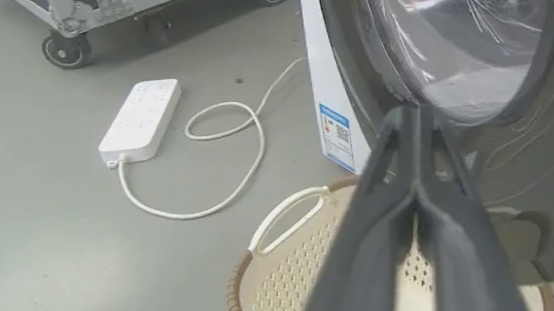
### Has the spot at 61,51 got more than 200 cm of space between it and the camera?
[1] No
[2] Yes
1

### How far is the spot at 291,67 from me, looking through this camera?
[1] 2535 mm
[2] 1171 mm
2

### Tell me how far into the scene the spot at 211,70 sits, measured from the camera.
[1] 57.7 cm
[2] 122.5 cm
2

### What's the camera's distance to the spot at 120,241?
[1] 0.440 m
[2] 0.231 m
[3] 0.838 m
3

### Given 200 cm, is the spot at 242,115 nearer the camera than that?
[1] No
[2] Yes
2

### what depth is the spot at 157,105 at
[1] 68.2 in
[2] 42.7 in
2

